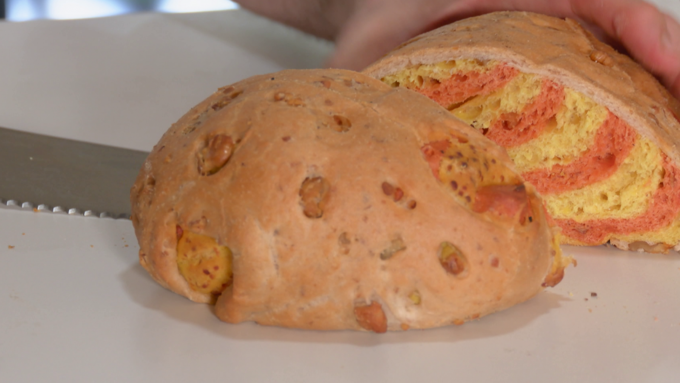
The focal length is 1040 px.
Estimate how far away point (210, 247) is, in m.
0.37
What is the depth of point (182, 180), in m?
0.38
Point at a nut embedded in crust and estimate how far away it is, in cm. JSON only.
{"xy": [314, 196], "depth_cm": 35.9}
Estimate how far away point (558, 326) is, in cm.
38.8
